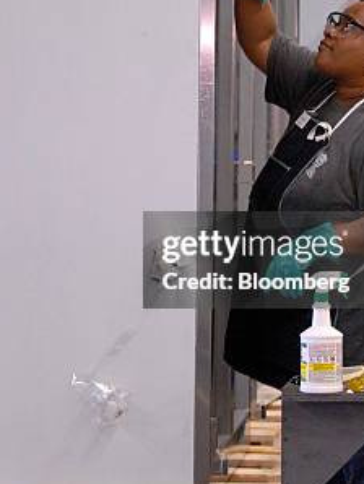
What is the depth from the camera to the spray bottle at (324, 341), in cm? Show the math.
Edges: (323, 273), (323, 394)
True span parallel to the image plane ≈ 31.5 cm
Apparent span = 394 - 273 = 121 px
Focal length ≈ 1650 px
Depth = focal length · true span / apparent span = 1650 · 31.5 / 121 = 429.5 cm
